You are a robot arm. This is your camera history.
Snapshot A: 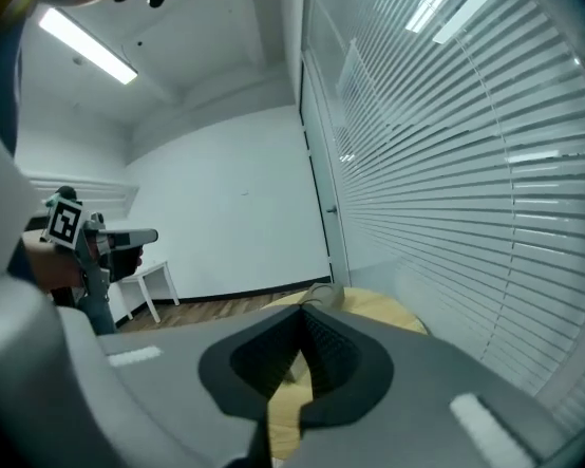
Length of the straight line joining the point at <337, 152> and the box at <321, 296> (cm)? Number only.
77.7

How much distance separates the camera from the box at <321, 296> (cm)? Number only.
50.5

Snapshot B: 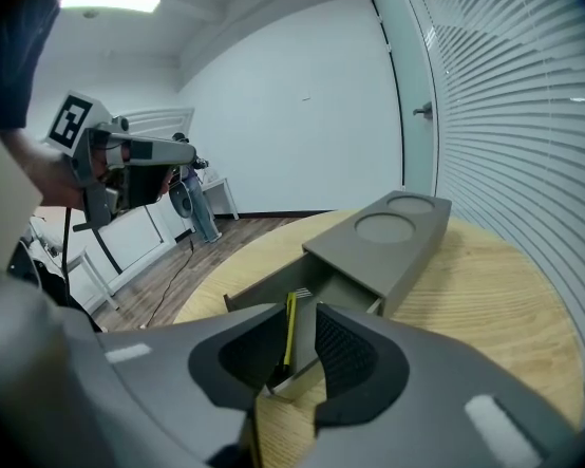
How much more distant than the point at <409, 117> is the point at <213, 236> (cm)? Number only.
130.1

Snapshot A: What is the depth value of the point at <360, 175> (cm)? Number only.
64.1

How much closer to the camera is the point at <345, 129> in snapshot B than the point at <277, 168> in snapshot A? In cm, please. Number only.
52.9

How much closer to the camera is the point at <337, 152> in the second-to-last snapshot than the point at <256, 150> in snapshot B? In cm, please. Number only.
105.9

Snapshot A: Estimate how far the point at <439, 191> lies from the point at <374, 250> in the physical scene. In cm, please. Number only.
42.9

